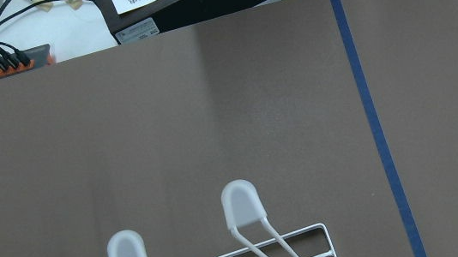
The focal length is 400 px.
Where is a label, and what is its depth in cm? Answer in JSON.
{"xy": [146, 28], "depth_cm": 50.1}
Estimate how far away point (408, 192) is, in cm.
35.4
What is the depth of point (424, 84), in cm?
38.2
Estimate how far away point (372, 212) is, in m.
0.353
